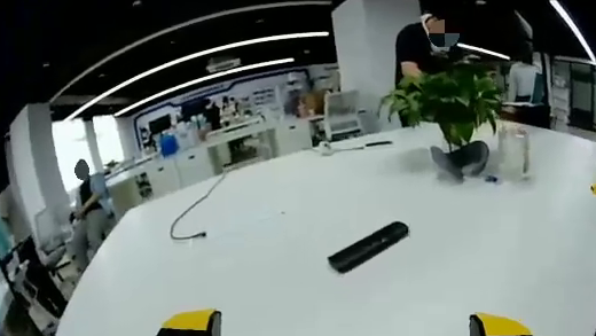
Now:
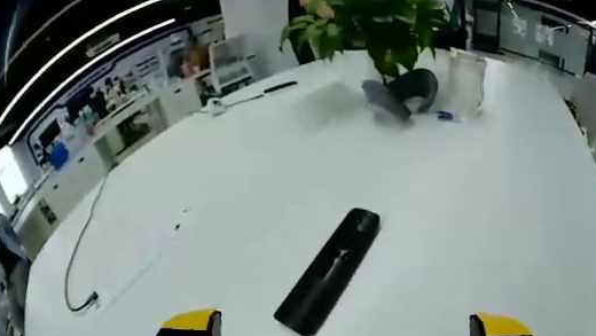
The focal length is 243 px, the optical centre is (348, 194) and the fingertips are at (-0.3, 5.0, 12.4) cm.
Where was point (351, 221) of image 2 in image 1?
[393, 227]
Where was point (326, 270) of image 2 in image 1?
[369, 244]
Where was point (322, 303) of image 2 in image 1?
[359, 259]
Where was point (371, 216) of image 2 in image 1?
[405, 228]
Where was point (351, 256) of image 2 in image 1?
[386, 243]
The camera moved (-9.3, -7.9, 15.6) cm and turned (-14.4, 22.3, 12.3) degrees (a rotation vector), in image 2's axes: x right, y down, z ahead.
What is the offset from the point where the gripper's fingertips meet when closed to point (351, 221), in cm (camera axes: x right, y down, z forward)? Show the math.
Same point in image 1: (393, 227)
Lens distortion: small
Without the rotation = (393, 227) rotated by (14.4, -22.3, -12.3) degrees = (297, 165)
Disparity in y = 165 - 221 = -56 px
Pixels from centre = 165 - 194 = -29 px
Depth = (focal length * move down - pixels from centre * move ahead) / disparity = (243 * (-7.9) - (-29) * 15.6) / (-56) = (-1919.7 - (-452.4)) / (-56) = -1467.3 / (-56) = 26.2 cm
Right of the camera = (x - centre x) * depth / focal length = (351 - 348) * 26.2 / 243 = 0.3 cm
Down from the camera = (y - centre y) * depth / focal length = (221 - 194) * 26.2 / 243 = 2.9 cm
Offset = (right, down, depth) - fingertips = (0.3, 2.9, 26.2) - (-0.3, 5.0, 12.4) = (0.6, -2.1, 13.8) cm
Would the fingertips close on that exact spot? no
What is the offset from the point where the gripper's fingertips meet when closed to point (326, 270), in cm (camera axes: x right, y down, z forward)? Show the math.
Same point in image 1: (369, 244)
Lens distortion: small
Without the rotation = (369, 244) rotated by (14.4, -22.3, -12.3) degrees = (277, 187)
Disparity in y = 187 - 270 = -83 px
Pixels from centre = 187 - 194 = -7 px
Depth = (focal length * move down - pixels from centre * move ahead) / disparity = (243 * (-7.9) - (-7) * 15.6) / (-83) = (-1919.7 - (-109.2)) / (-83) = -1810.5 / (-83) = 21.8 cm
Right of the camera ~ -2.1 cm
Down from the camera ~ 7.1 cm
Offset = (right, down, depth) - fingertips = (-2.1, 7.1, 21.8) - (-0.3, 5.0, 12.4) = (-1.8, 2.1, 9.4) cm
Would the fingertips close on that exact spot? no
